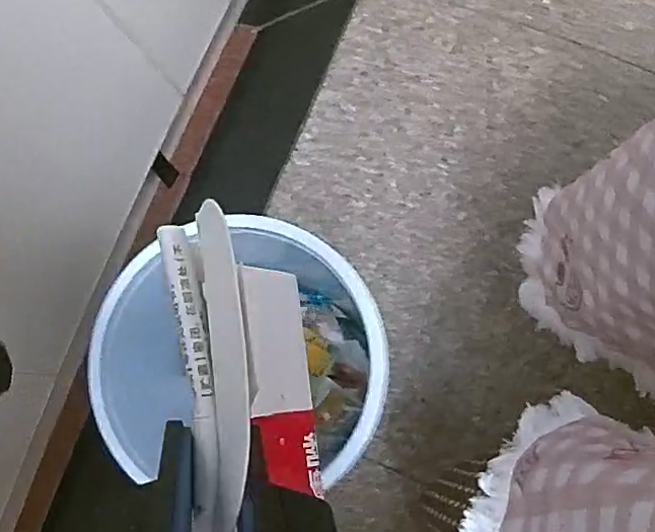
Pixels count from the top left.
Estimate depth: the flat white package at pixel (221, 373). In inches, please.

4.5 inches.

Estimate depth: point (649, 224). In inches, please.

11.9 inches.

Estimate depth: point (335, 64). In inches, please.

32.0 inches.

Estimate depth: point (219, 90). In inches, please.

32.3 inches.

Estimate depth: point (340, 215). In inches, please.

30.3 inches.

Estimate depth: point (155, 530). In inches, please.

3.4 inches.

